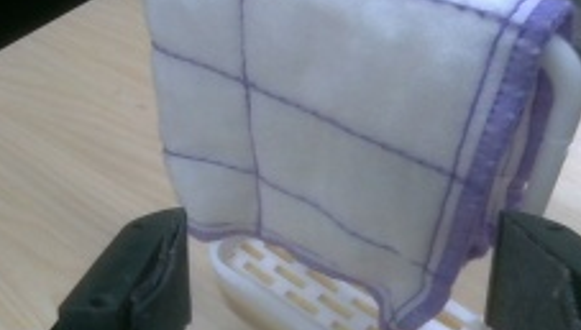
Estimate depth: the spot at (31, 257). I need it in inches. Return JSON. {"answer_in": 13.8}
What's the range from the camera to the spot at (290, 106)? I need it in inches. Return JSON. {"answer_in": 7.3}
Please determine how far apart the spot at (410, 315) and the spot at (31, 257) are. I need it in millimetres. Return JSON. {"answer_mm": 258}
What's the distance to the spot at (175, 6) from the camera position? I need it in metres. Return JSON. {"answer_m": 0.194}
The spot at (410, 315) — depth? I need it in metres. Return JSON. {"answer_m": 0.199}
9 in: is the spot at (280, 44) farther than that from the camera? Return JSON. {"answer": false}
